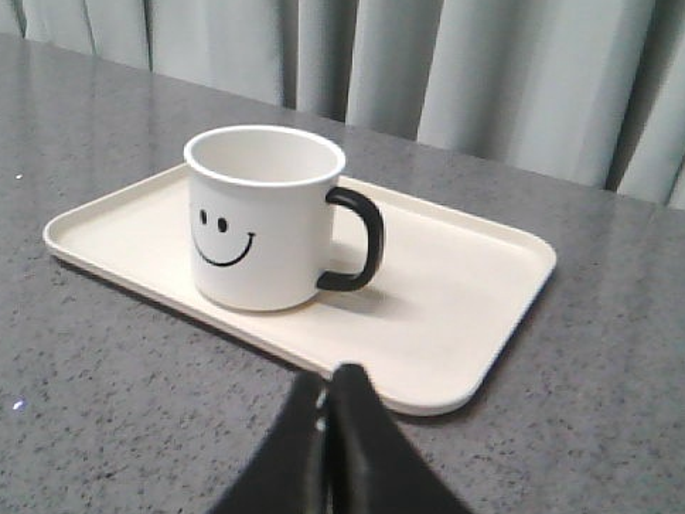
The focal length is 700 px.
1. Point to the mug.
x=262, y=217
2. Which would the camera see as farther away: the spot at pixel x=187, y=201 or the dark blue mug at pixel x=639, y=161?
I can't find the dark blue mug in this picture.
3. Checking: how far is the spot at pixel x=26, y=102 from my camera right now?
Approximately 28.1 in
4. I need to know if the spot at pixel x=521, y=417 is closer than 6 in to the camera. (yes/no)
No
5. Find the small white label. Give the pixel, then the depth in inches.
There isn't a small white label in this view.
